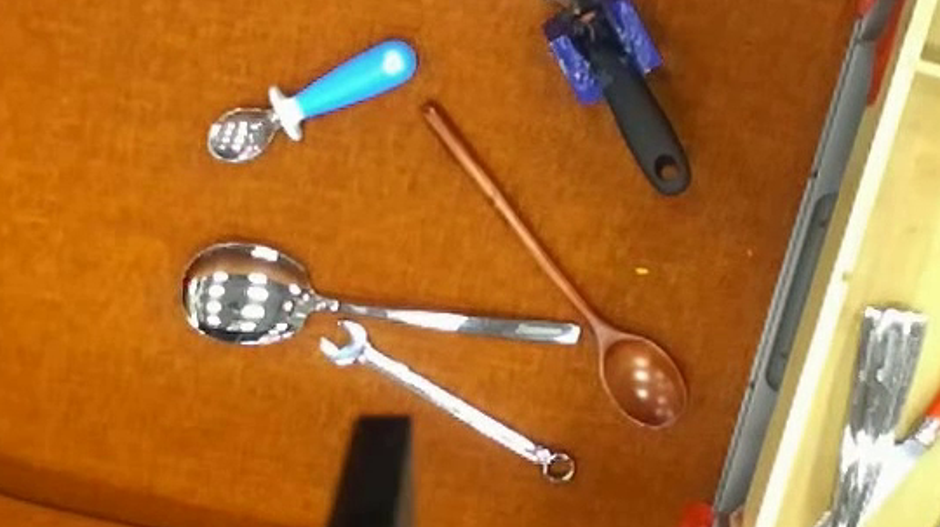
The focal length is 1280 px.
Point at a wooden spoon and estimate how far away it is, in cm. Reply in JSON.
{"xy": [644, 383], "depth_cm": 75.3}
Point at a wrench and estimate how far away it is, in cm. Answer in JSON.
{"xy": [350, 352], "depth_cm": 76.7}
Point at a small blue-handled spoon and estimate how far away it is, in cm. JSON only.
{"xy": [382, 70], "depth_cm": 70.4}
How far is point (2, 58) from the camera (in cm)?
74.2
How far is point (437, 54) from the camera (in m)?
0.725
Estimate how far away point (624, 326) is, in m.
0.755
